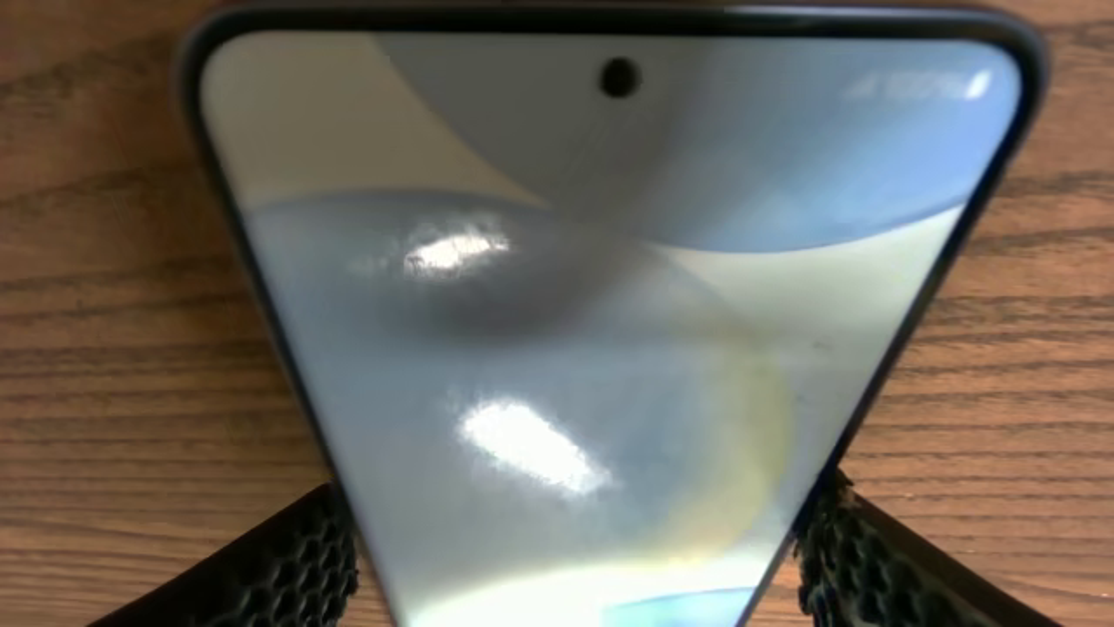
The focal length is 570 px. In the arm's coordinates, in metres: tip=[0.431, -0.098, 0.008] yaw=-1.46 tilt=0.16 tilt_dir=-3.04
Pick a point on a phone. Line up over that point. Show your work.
Phone: pixel (601, 218)
Going straight down, the gripper lands at: (553, 515)
Offset right in the picture ≈ 0.005 m
Offset up in the picture ≈ 0.056 m
Picture right, in the arm's axes = (cos(yaw), sin(yaw)) = (cos(-1.46), sin(-1.46)) = (0.111, -0.994)
Picture up, in the arm's axes = (-sin(yaw), cos(yaw)) = (0.994, 0.111)
Move = offset right · picture right + offset up · picture up = 0.005 · (0.111, -0.994) + 0.056 · (0.994, 0.111) = (0.056, 0.001) m
New position = tip + move = (0.431, -0.098) + (0.056, 0.001) = (0.487, -0.097) m
Length of the move = √(0.056² + 0.001²) = 0.056 m
Lined up before the move (within 0.02 m)? 0.056 ≥ 0.02, so no
